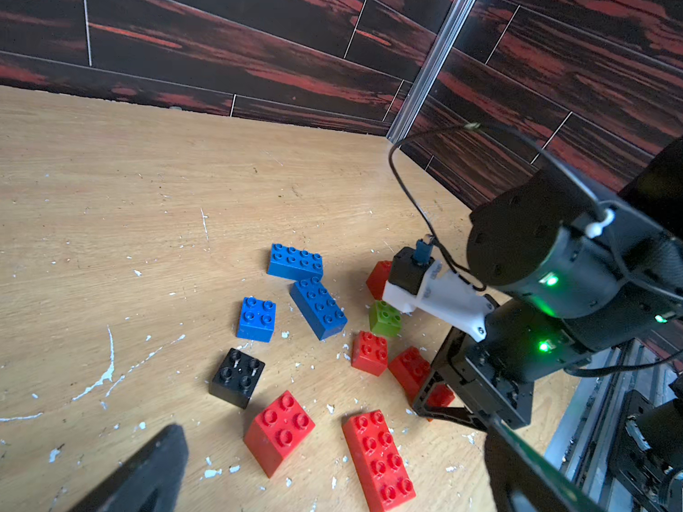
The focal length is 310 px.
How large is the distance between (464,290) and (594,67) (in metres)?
0.638

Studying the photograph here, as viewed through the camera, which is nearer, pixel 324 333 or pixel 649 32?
pixel 324 333

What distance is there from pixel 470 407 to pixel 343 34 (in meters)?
0.685

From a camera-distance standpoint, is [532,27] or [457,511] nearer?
[457,511]

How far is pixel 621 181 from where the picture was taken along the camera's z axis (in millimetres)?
616

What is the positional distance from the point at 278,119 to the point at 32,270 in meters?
0.545

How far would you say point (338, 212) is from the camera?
1.664 ft

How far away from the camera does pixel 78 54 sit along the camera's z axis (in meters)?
0.414

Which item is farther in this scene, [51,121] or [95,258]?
[51,121]

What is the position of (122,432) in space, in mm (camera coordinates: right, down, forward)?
(-146, 110, 193)

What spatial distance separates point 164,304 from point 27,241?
12.7 cm

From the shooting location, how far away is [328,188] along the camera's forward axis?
54.9 cm

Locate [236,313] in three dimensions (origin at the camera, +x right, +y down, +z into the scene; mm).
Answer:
(-103, 53, 293)

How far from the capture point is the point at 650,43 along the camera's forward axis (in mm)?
568

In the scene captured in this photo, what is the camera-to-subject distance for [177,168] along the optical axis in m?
0.409

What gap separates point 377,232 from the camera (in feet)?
1.687

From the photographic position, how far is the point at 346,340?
0.328 metres
